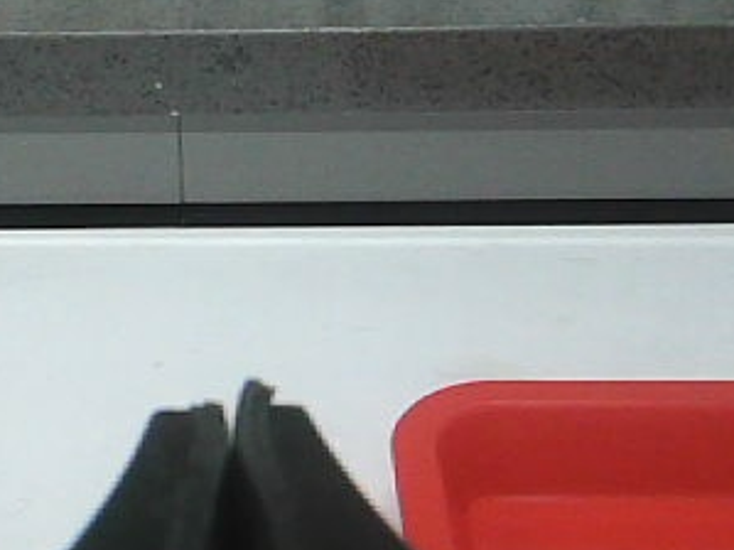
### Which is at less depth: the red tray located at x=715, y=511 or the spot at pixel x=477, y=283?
red tray located at x=715, y=511

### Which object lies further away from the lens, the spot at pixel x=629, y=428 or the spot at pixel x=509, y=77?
spot at pixel x=509, y=77

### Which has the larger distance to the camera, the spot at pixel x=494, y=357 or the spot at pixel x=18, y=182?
spot at pixel x=18, y=182

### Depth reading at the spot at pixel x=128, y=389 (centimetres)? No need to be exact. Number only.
45

